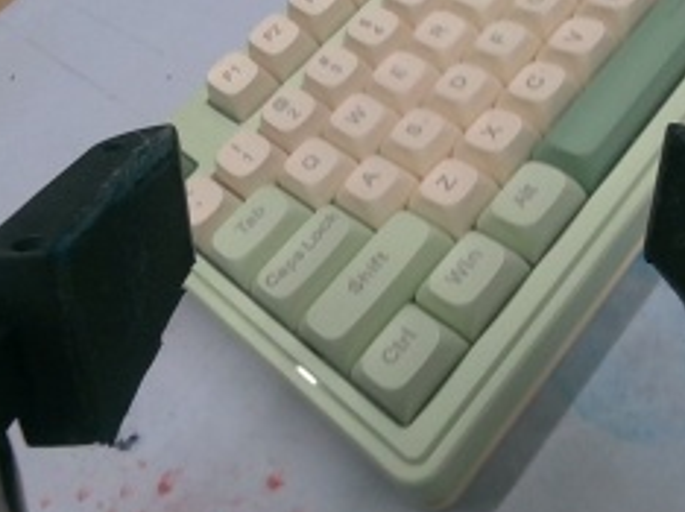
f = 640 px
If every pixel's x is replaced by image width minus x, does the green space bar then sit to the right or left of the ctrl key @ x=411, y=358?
left

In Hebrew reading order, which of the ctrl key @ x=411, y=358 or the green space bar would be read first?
the green space bar

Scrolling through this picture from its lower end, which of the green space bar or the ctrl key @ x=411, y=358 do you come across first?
the ctrl key

